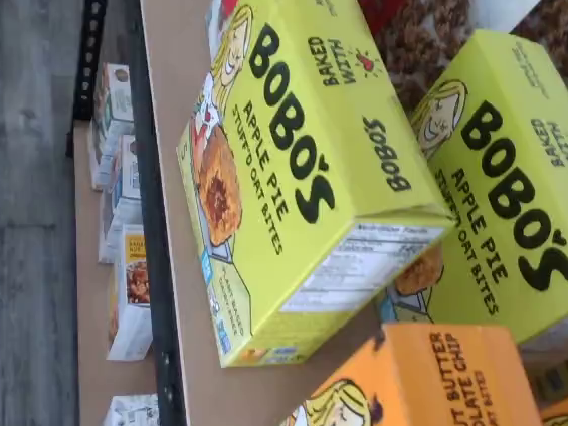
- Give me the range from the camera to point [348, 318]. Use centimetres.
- approximately 29.7 centimetres
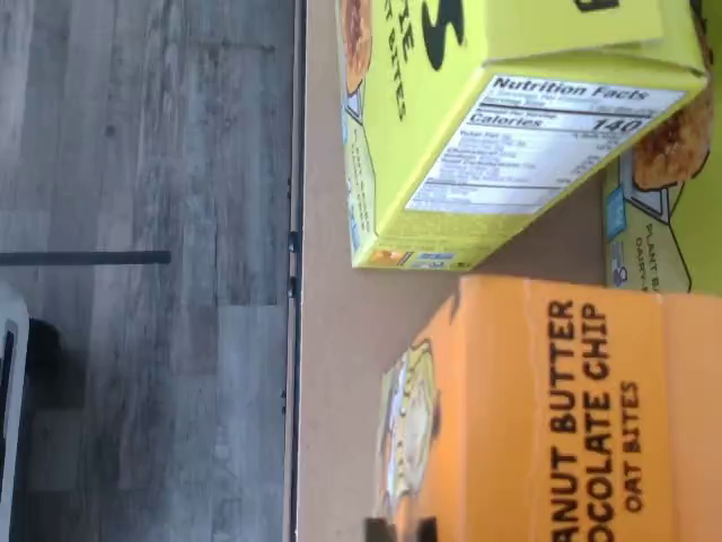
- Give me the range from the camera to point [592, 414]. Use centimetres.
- approximately 11.2 centimetres
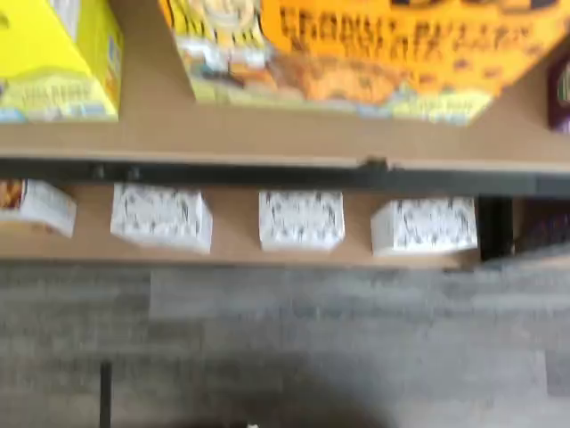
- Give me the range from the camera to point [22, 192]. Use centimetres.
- approximately 73.3 centimetres
